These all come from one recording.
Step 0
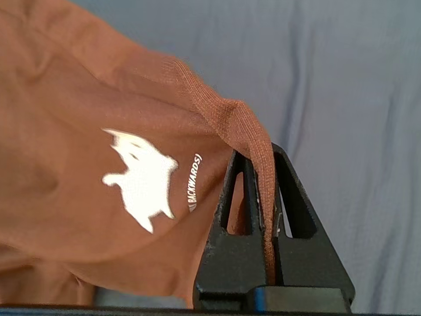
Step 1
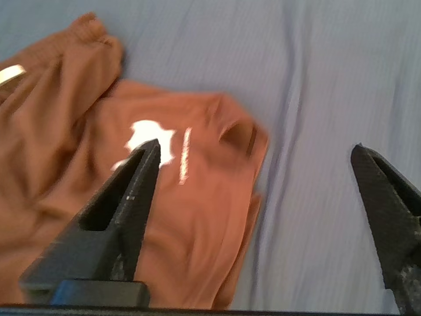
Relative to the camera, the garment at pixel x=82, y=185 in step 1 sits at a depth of 35 cm.
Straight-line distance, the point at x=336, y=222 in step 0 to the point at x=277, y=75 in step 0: 23 cm.
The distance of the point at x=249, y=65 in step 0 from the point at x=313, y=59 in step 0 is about 10 cm.
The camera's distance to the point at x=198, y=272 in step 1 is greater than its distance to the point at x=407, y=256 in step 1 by 22 cm.
